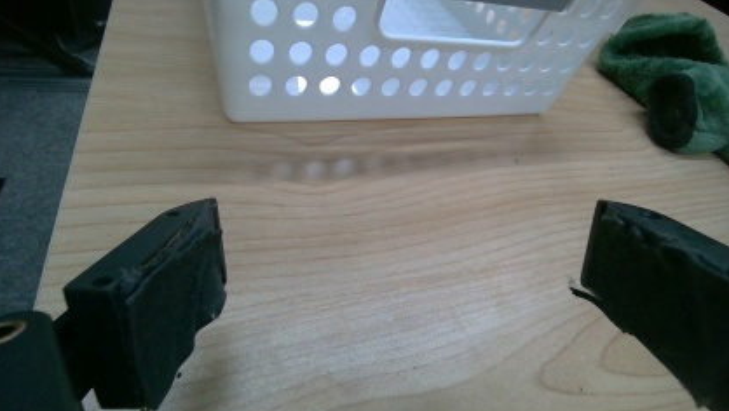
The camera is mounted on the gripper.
Q1. If I'm looking through this camera, how far away is the suit @ <682, 77>?
A1. 24.8 centimetres.

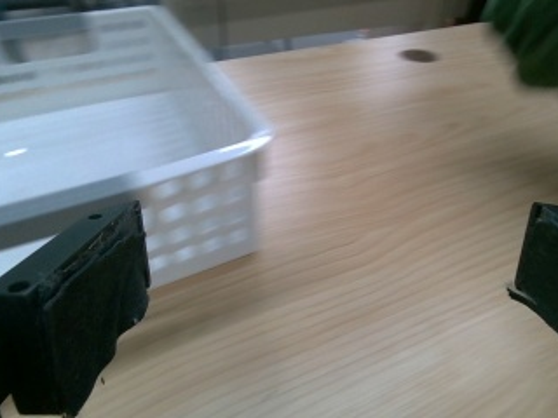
Q2. If I'm looking through this camera, how far away is the surface at <511, 133>?
A2. 33.3 centimetres.

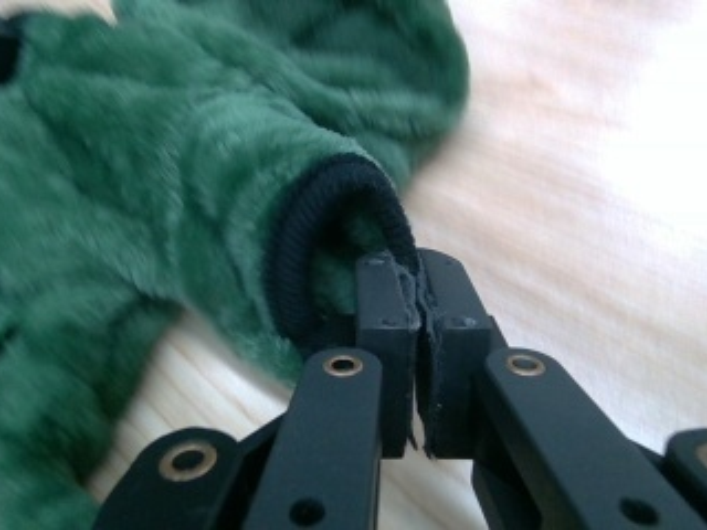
Q3. If I'm looking through this camera, how far away is the surface at <286, 312>?
A3. 9.1 centimetres.

